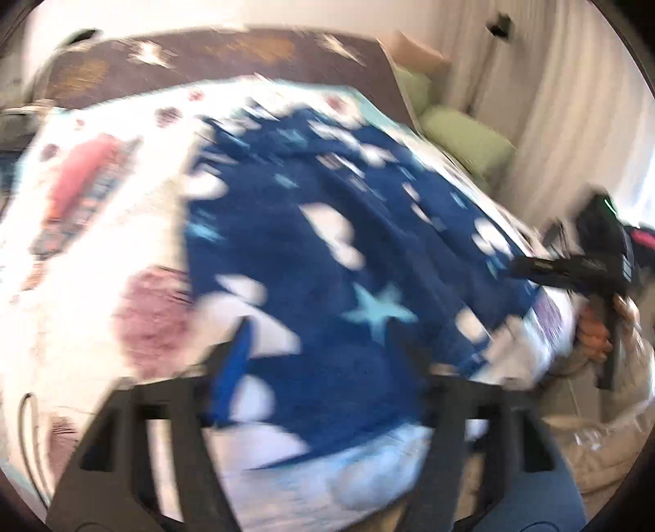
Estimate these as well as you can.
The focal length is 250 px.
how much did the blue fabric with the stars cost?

i can't tell what it cost from the photo.

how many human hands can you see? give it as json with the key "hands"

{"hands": 1}

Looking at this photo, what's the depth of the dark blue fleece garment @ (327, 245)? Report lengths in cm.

22.4 centimeters.

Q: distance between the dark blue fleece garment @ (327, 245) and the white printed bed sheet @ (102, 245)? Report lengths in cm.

27.2 centimeters.

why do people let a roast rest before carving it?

resting helps the meat hold on to its juices, so less runs out when you slice it.

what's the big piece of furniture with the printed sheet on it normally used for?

sleeping or resting on

